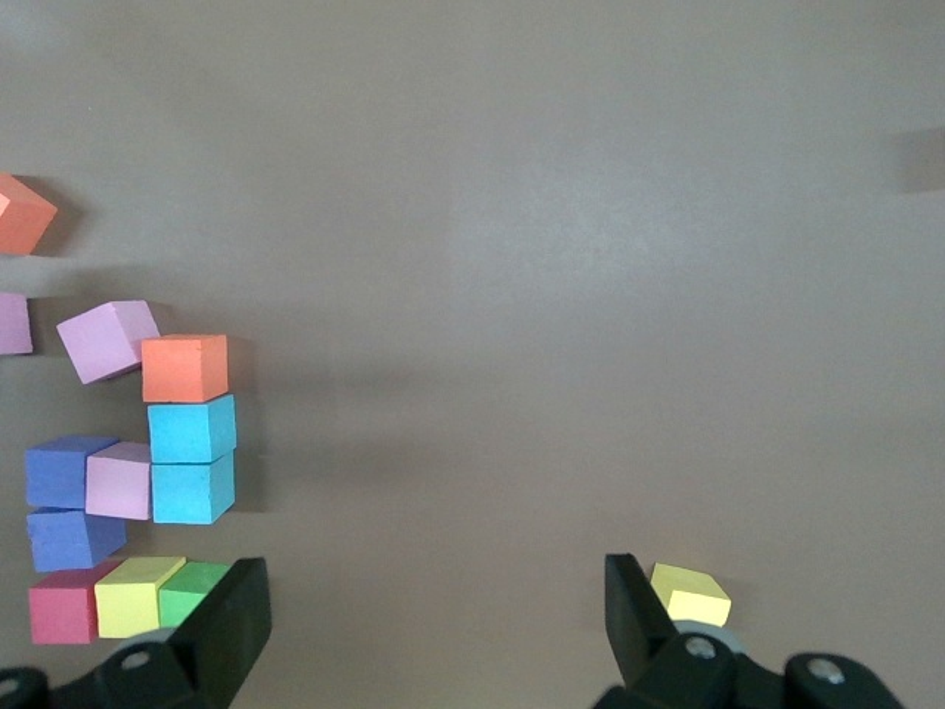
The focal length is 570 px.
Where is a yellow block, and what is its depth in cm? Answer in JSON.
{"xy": [126, 594], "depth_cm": 58.2}
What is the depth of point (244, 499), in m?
0.63
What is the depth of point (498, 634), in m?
0.64
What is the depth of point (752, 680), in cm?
10.2
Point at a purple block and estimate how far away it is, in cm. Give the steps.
Location: (104, 338)
Endpoints: (98, 306), (125, 373)
Span in the image = √((125 − 98)² + (373 − 306)²) = 72 px
True span ≈ 6.8 cm
Depth = focal length × true span ÷ span in the image = 570 × 6.8 ÷ 72 = 53.8 cm
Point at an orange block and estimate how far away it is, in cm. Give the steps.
Location: (185, 370)
Endpoints: (185, 336), (185, 402)
Span in the image = 402 − 336 = 66 px
True span ≈ 6.5 cm
Depth = focal length × true span ÷ span in the image = 570 × 6.5 ÷ 66 = 56.1 cm
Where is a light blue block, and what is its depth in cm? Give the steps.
Location: (188, 432)
Endpoints: (190, 404), (195, 463)
Span in the image = √((195 − 190)² + (463 − 404)²) = 59 px
True span ≈ 6.0 cm
Depth = focal length × true span ÷ span in the image = 570 × 6.0 ÷ 59 = 58.0 cm
